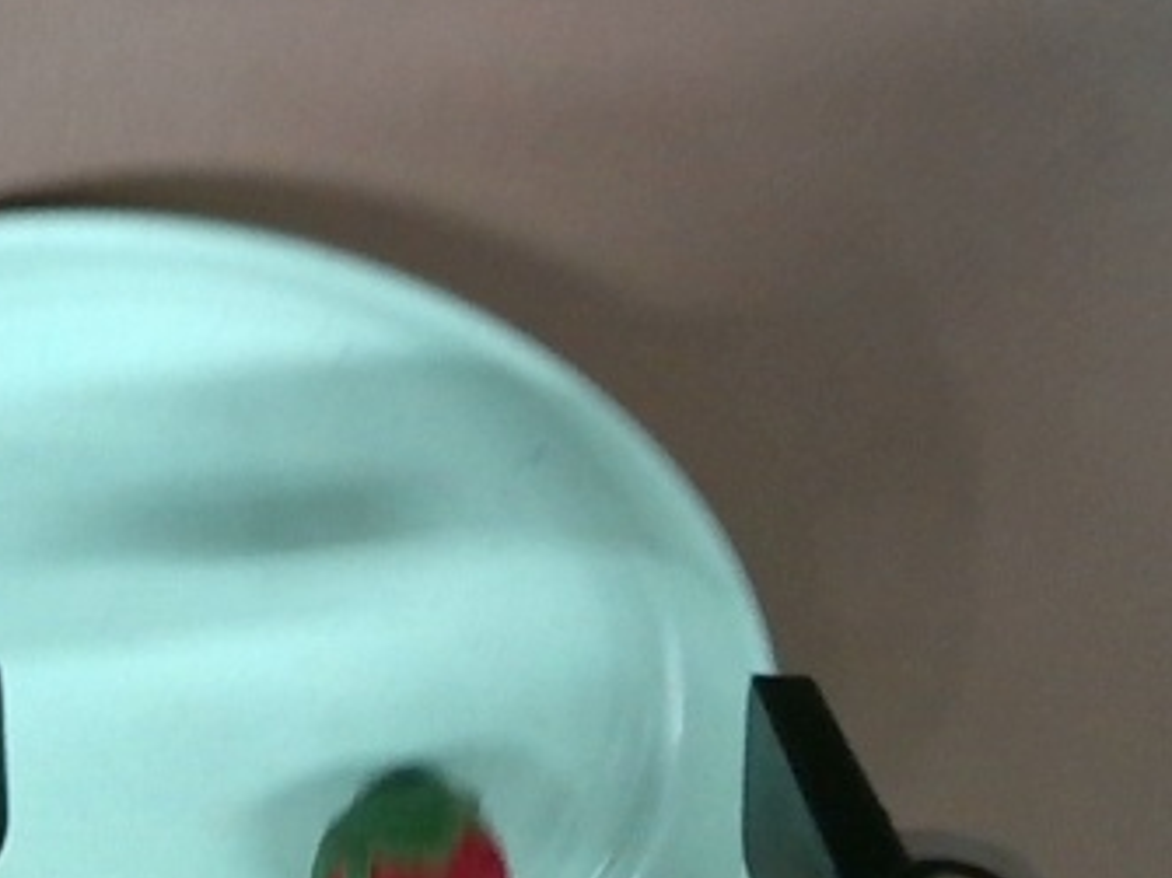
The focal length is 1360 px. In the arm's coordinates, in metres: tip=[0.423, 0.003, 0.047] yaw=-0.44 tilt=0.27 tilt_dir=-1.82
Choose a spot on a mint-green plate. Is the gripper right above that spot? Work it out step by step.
Mint-green plate: pixel (278, 529)
Spot straight below the gripper: (377, 533)
Error right in the image ≈ -0.015 m
Error up in the image ≈ 0.001 m
Image right, in the arm's axes = (cos(yaw), sin(yaw)) = (cos(-0.44), sin(-0.44)) = (0.905, -0.426)
Image up, in the arm's axes = (-sin(yaw), cos(yaw)) = (0.426, 0.905)
Move = error right * image right + error up * image up = -0.015 * (0.905, -0.426) + 0.001 * (0.426, 0.905) = (-0.013, 0.007) m
Goal = tip + move = (0.423, 0.003) + (-0.013, 0.007) = (0.410, 0.010) m
Distance to move = sqrt((-0.013)^2 + 0.007^2) = 0.015 m
Lined up (within 0.02 m)? 0.015 < 0.02, so yes
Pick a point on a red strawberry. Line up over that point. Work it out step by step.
Red strawberry: pixel (407, 872)
Spot straight below the gripper: (377, 533)
Error right in the image ≈ 0.003 m
Error up in the image ≈ -0.060 m
Image right, in the arm's axes = (cos(yaw), sin(yaw)) = (cos(-0.44), sin(-0.44)) = (0.905, -0.426)
Image up, in the arm's axes = (-sin(yaw), cos(yaw)) = (0.426, 0.905)
Move = error right * image right + error up * image up = 0.003 * (0.905, -0.426) + (-0.060) * (0.426, 0.905) = (-0.023, -0.056) m
Goal = tip + move = (0.423, 0.003) + (-0.023, -0.056) = (0.400, -0.053) m
Distance to move = sqrt((-0.023)^2 + (-0.056)^2) = 0.061 m
Lined up before moving (within 0.02 m)? 0.061 >= 0.02, so no
